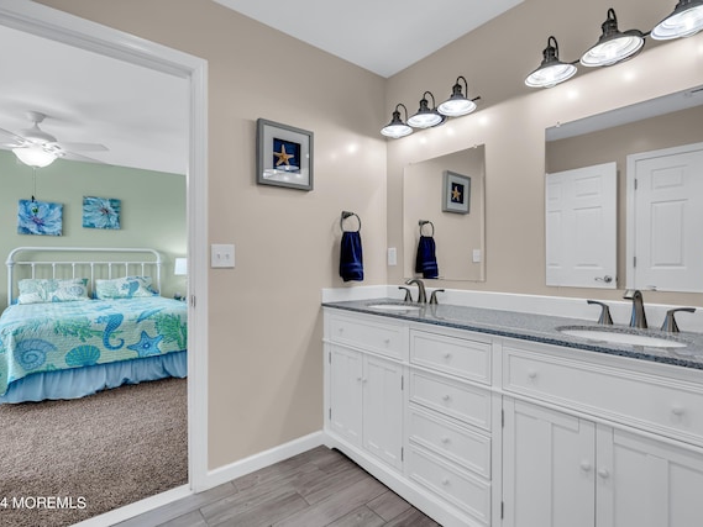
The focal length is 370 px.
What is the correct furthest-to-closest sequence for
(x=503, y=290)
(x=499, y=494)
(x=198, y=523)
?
(x=503, y=290)
(x=198, y=523)
(x=499, y=494)

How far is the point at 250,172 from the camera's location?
6.73ft

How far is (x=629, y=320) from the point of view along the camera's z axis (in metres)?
1.52

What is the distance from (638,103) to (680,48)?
0.70ft

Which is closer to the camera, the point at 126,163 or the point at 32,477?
the point at 32,477

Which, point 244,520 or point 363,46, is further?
point 363,46

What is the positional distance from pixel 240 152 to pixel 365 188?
2.97 feet

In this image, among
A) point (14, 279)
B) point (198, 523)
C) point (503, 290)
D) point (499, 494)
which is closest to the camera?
point (499, 494)

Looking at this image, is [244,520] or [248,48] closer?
[244,520]

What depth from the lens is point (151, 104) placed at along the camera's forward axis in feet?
10.2

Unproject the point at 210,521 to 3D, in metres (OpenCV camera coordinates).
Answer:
(-0.63, 1.16, 1.65)

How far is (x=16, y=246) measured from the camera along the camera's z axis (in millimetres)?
4498

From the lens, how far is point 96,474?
2.04 meters

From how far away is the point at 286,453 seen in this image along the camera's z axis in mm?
2166

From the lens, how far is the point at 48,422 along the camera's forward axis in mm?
2718

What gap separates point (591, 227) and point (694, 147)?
455mm

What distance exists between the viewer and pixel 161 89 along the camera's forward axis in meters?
2.86

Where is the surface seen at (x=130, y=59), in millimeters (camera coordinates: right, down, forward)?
(-1032, -953, 1732)

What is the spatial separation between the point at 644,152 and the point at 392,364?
1459mm

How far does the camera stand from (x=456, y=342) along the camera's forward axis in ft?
5.05

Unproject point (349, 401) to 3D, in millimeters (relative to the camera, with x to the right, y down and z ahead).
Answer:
(-12, 810, 2145)

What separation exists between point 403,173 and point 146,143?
3.18 meters

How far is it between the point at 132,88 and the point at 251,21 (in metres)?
1.36
